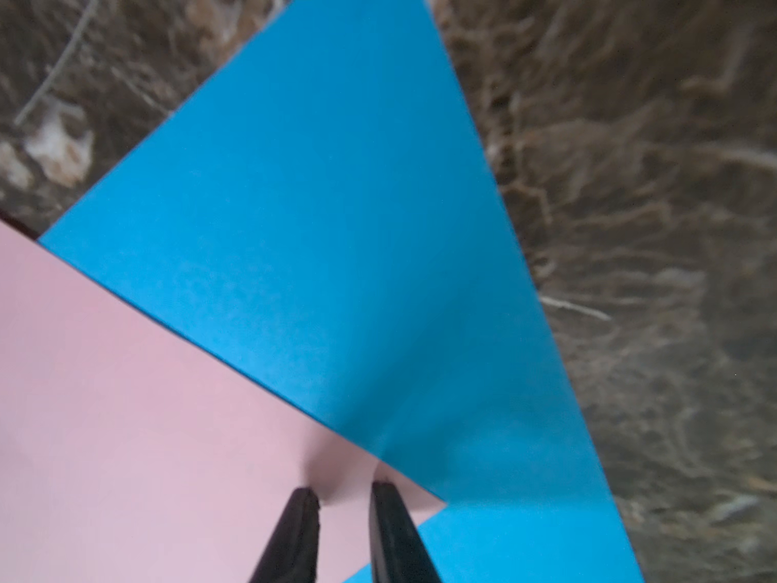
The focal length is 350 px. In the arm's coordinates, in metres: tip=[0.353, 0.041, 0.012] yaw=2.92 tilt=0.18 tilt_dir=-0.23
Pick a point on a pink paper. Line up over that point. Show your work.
Pink paper: at (79, 470)
Spot straight below the gripper: (344, 503)
Gap right in the image ≈ -0.081 m
Gap up in the image ≈ -0.001 m
Image right, in the arm's axes = (cos(yaw), sin(yaw)) = (cos(2.92), sin(2.92)) = (-0.976, 0.220)
Image up, in the arm's axes = (-sin(yaw), cos(yaw)) = (-0.220, -0.976)
Move = gap right × image right + gap up × image up = -0.081 × (-0.976, 0.220) + (-0.001) × (-0.220, -0.976) = (0.079, -0.017) m
New position = tip + move = (0.353, 0.041) + (0.079, -0.017) = (0.432, 0.024) m
Distance to move = √(0.079² + (-0.017)²) = 0.081 m
Already lined up (within 0.02 m)? 0.081 ≥ 0.02, so no
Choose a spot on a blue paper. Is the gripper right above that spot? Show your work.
Blue paper: at (299, 224)
Spot straight below the gripper: (344, 503)
Gap right in the image ≈ -0.010 m
Gap up in the image ≈ 0.072 m
Image right, in the arm's axes = (cos(yaw), sin(yaw)) = (cos(2.92), sin(2.92)) = (-0.976, 0.220)
Image up, in the arm's axes = (-sin(yaw), cos(yaw)) = (-0.220, -0.976)
Move = gap right × image right + gap up × image up = -0.010 × (-0.976, 0.220) + 0.072 × (-0.220, -0.976) = (-0.006, -0.072) m
New position = tip + move = (0.353, 0.041) + (-0.006, -0.072) = (0.347, -0.031) m
Distance to move = √((-0.006)² + (-0.072)²) = 0.072 m
Lined up (within 0.02 m)? 0.072 ≥ 0.02, so no
